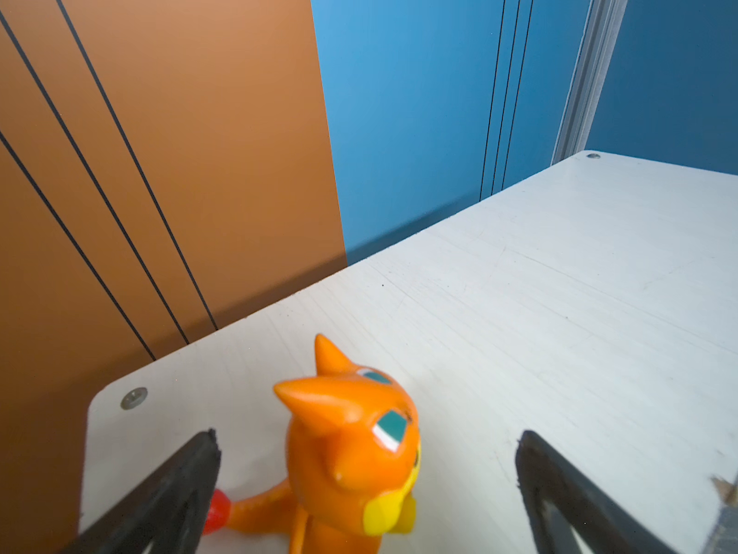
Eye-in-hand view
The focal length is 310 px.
depth reading for the orange dragon at [351, 446]: 7 centimetres
direct distance the orange dragon at [351, 446]–the spot at pixel [253, 98]: 34 centimetres
front-most of the spot at pixel [647, 186], the spot at pixel [556, 140]: the spot at pixel [647, 186]
distance from camera to the spot at pixel [557, 357]: 16 centimetres
Distance (the spot at pixel [556, 140], the spot at pixel [557, 357]): 72 centimetres
real distance the spot at pixel [457, 120] to the spot at pixel [173, 176]: 41 centimetres
closest to lens, the spot at pixel [173, 176] or the spot at pixel [457, 120]: the spot at pixel [173, 176]
